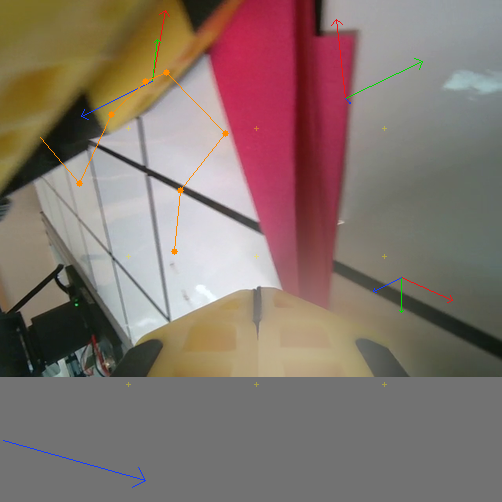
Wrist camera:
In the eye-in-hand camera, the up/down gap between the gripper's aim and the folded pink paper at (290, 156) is 1.8 inches up.
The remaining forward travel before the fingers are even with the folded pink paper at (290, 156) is 0.3 inches.
